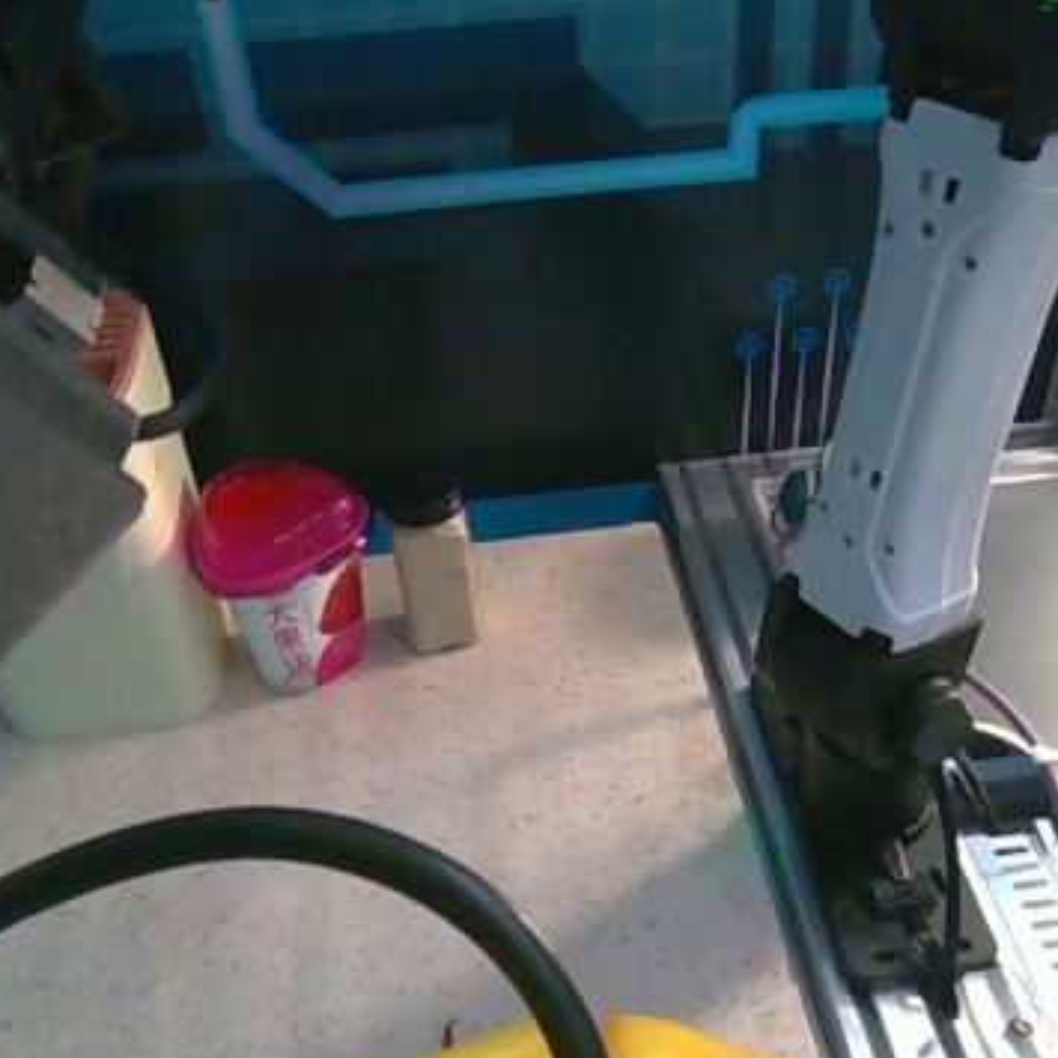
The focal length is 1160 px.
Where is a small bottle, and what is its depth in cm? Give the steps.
Position in the image: (436, 555)
Edges: (400, 573), (476, 559)
Apparent span = √((476 - 400)² + (573 - 559)²) = 77 px
Actual span ≈ 4.3 cm
Depth = focal length · actual span / apparent span = 1160 · 4.3 / 77 = 64.8 cm
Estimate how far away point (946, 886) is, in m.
0.545
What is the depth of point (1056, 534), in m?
0.749
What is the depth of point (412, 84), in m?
0.625
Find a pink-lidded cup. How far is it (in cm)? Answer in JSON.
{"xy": [275, 540], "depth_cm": 59.4}
